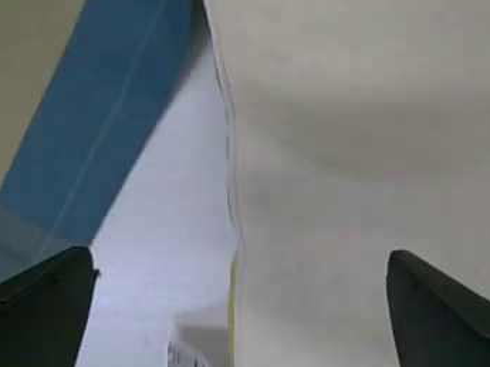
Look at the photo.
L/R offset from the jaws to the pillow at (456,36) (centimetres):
9.8 to the right
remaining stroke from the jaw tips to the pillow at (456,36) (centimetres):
14.3
